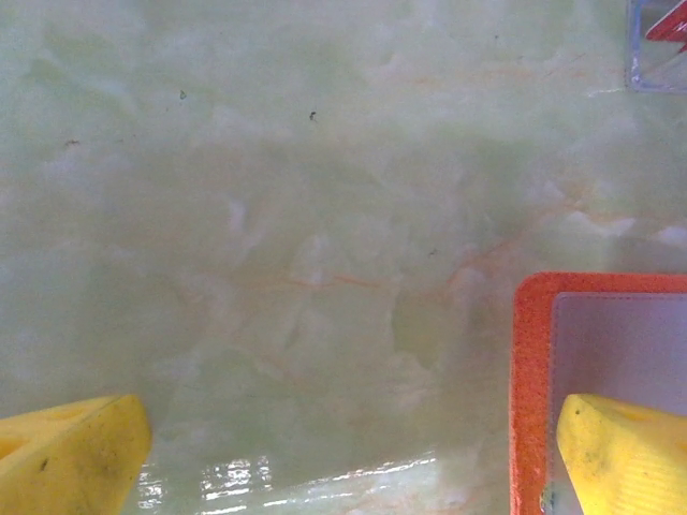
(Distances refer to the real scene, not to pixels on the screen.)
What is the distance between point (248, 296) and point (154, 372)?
1.05 inches

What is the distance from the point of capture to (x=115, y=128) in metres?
0.09

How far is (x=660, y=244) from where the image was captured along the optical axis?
11.9 centimetres

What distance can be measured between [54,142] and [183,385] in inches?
2.30

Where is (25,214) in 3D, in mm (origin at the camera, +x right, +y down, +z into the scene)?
(-66, -9, 86)

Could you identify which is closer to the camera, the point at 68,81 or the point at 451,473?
the point at 68,81

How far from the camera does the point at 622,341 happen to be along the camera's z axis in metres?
0.11

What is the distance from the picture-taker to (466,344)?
0.11 m

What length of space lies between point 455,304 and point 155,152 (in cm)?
7.9

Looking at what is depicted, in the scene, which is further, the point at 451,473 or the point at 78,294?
the point at 451,473

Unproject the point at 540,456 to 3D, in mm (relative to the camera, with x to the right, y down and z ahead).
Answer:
(51, 52, 108)

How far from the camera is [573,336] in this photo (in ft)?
0.35

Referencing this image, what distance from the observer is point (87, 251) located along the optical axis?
8.9cm

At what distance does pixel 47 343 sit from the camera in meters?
0.09

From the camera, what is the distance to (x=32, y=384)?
0.290 feet

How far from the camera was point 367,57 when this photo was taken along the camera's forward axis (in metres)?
0.10

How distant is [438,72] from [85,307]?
0.10 metres

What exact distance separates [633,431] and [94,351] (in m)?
0.11

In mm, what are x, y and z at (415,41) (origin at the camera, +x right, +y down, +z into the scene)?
(17, -52, 101)

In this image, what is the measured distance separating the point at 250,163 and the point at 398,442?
0.253 ft
